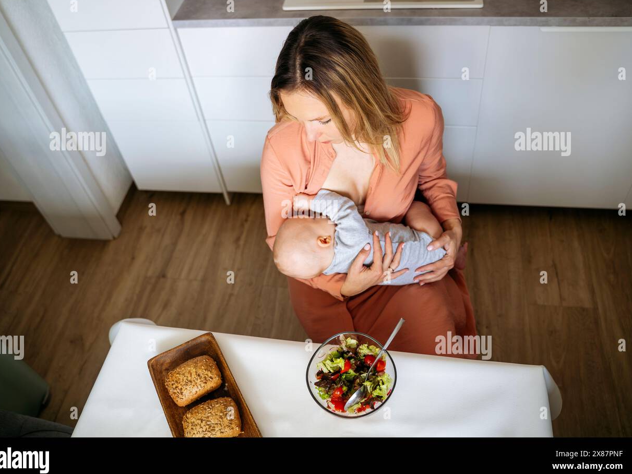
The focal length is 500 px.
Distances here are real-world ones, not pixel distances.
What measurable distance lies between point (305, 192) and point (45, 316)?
4.66 feet

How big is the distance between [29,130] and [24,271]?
727 mm

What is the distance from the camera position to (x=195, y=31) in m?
1.87

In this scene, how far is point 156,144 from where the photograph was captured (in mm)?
2295

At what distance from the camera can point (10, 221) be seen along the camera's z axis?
2583mm

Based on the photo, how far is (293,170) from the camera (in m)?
1.47

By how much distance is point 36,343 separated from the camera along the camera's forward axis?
6.91 feet

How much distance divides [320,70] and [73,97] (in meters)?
1.45

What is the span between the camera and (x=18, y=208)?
2.60m

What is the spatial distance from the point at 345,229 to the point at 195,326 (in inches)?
39.3

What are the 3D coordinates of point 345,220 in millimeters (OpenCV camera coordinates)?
(81, -45, 1396)

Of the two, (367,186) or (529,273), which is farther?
(529,273)

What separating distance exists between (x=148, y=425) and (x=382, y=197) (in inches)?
34.5

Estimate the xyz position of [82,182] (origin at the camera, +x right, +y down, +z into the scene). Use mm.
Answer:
(-1019, -238, 2191)

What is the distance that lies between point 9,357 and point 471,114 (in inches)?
74.2

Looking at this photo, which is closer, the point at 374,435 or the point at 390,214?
the point at 374,435

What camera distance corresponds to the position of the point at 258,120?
84.4 inches

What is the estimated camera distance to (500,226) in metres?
2.31

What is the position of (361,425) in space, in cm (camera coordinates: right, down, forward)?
(9, 38, 103)

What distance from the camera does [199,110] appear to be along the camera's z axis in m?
2.13

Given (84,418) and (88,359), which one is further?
(88,359)
